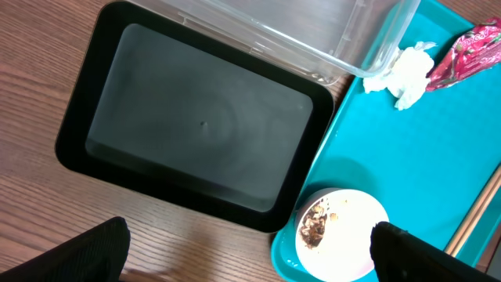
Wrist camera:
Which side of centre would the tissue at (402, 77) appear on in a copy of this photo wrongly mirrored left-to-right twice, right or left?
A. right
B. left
A. right
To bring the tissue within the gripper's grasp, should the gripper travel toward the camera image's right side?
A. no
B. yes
B. yes
